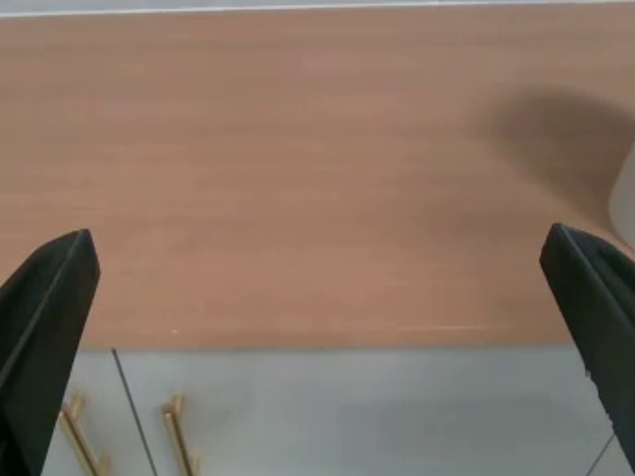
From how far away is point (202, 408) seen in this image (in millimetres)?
455

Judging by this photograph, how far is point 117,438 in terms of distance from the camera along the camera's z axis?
1.579ft

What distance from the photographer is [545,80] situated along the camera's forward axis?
0.70 m

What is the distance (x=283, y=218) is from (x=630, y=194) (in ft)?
0.86

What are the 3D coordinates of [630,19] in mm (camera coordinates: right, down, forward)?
(422, -296, 849)

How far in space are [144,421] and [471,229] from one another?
302 millimetres

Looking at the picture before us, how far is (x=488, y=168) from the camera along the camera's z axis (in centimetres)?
55.2

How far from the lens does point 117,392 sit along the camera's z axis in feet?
1.41

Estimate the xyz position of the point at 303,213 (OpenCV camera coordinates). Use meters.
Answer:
(-0.012, -0.020, 0.492)

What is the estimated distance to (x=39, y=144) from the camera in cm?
56.2

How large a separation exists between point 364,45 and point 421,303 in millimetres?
457

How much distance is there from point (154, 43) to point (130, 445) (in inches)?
19.95

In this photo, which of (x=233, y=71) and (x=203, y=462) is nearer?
(x=203, y=462)

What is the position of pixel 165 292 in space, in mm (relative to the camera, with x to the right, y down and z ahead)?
(-108, 38, 414)

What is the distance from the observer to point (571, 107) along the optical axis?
646mm

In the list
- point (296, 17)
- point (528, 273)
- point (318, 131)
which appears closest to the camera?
point (528, 273)

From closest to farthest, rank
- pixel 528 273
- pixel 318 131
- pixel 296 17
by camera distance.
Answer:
1. pixel 528 273
2. pixel 318 131
3. pixel 296 17

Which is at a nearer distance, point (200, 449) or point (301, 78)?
point (200, 449)

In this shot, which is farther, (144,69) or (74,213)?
(144,69)

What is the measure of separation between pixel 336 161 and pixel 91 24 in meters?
0.47

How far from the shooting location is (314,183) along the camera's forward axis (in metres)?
0.53

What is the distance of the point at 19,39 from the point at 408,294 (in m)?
0.64

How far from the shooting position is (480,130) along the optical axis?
0.60 meters
